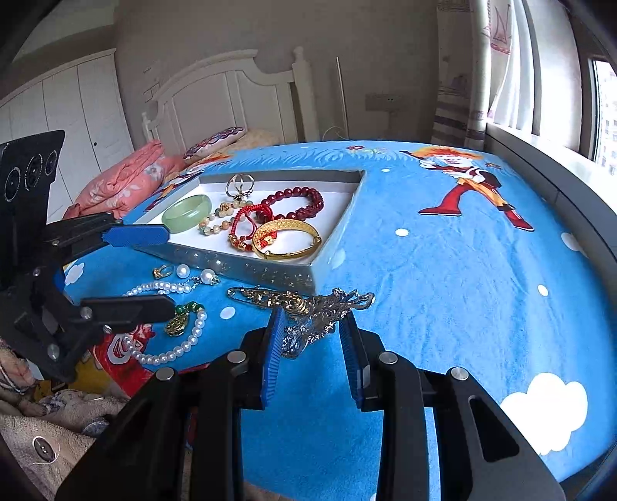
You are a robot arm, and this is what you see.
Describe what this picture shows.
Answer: Black gripper fingers with blue pads are around an ornate metal piece of jewelry on a bed with a blue cartoon-print cover, beside a tray of bracelets and bangles.
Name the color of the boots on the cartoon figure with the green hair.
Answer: The cartoon figure's hair is orange, not green, and its boots are red.
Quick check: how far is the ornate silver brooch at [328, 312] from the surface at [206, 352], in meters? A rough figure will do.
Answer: 0.09 m
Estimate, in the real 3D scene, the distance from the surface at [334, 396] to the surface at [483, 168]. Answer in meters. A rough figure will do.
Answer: 0.44 m
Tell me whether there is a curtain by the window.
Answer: Yes, there is.
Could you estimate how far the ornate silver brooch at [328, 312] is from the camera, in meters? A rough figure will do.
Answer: 0.12 m
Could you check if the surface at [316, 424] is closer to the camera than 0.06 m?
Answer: No
